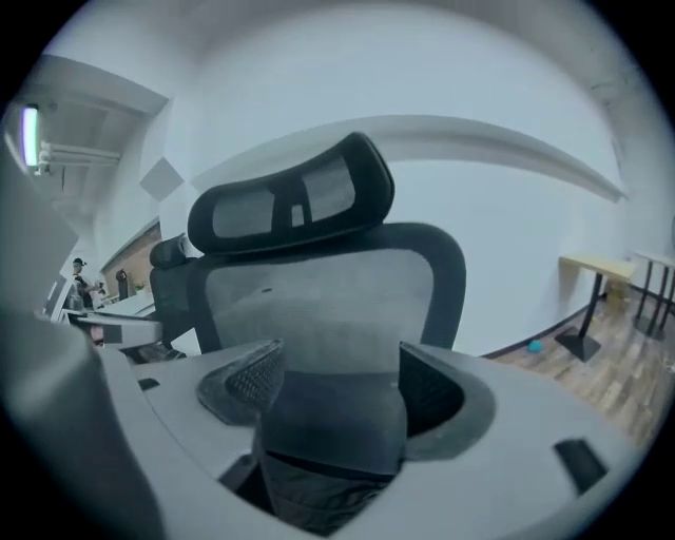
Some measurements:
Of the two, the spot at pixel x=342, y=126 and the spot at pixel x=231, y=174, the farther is the spot at pixel x=231, y=174.
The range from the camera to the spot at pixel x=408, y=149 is 62.2 cm.
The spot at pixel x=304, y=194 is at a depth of 24.1 cm.
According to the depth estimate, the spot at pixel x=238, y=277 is 27.6 cm from the camera.
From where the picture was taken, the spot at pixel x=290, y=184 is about 25.4 cm away.
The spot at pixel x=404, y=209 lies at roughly 68.6 cm from the camera.
